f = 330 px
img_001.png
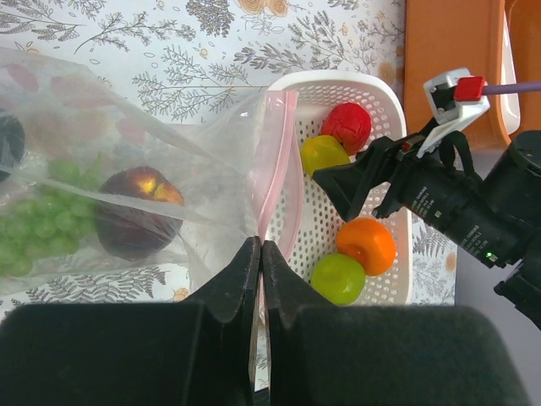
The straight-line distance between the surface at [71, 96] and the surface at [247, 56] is 20.9 centimetres.
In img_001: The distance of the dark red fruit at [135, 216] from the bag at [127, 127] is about 9.3 centimetres.
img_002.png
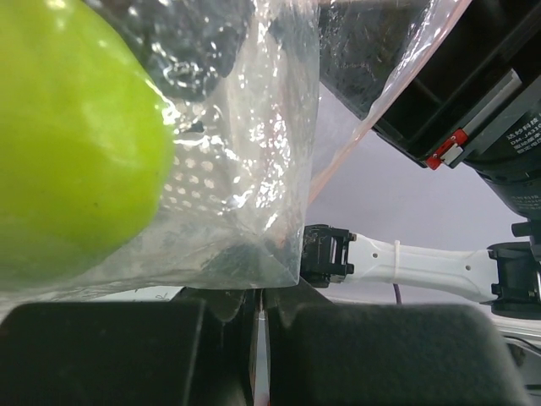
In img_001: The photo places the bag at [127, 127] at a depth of 34.2 centimetres.
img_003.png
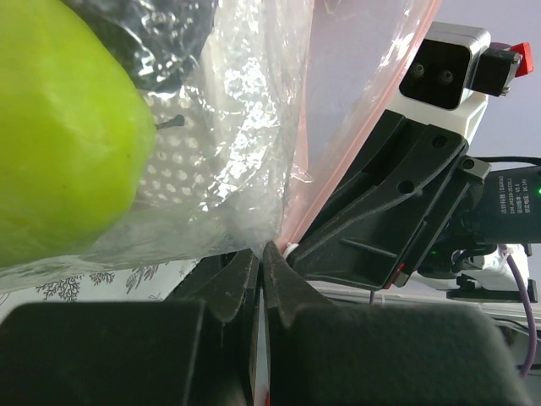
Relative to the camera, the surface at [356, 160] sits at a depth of 19.4 centimetres.
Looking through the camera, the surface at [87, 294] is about 20.7 centimetres away.
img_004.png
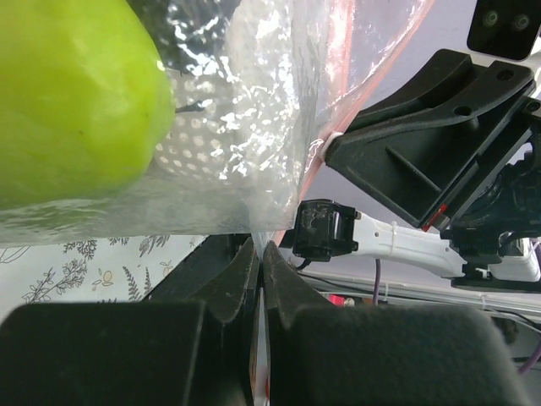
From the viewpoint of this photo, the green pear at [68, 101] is 6.1 centimetres away.
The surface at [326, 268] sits 82.7 centimetres from the camera.
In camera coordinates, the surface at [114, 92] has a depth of 6.6 centimetres.
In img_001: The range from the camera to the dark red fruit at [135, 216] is 33.4 centimetres.
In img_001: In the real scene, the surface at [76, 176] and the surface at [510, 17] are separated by 78.7 centimetres, point to point.
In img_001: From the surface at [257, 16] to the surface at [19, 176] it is 32.5 centimetres.
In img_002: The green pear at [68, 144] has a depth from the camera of 6.2 centimetres.
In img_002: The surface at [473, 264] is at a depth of 43.2 centimetres.
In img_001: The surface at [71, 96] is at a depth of 31.6 centimetres.
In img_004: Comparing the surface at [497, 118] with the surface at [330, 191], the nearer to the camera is the surface at [497, 118].
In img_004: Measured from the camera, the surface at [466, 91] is 17.7 centimetres away.
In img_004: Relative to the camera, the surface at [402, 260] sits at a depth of 48.6 centimetres.
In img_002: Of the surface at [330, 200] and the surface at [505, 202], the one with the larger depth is the surface at [330, 200].
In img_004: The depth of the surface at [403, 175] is 18.2 centimetres.
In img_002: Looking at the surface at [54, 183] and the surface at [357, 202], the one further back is the surface at [357, 202].
